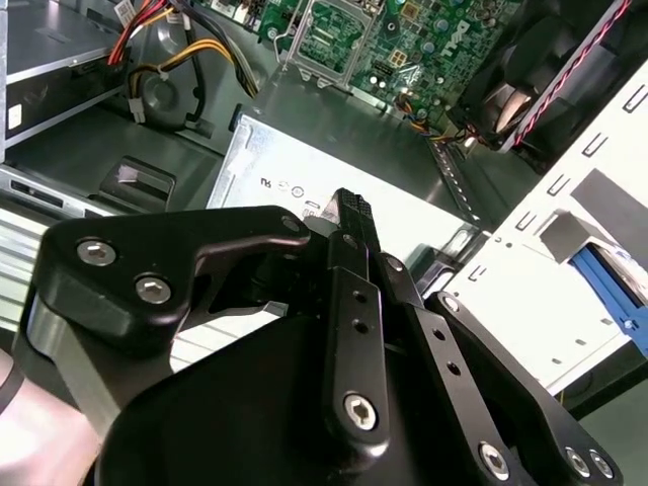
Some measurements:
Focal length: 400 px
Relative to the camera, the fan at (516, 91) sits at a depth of 22 cm.
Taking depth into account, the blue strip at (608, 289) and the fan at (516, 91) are 20 cm apart.
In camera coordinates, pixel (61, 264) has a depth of 7 cm.
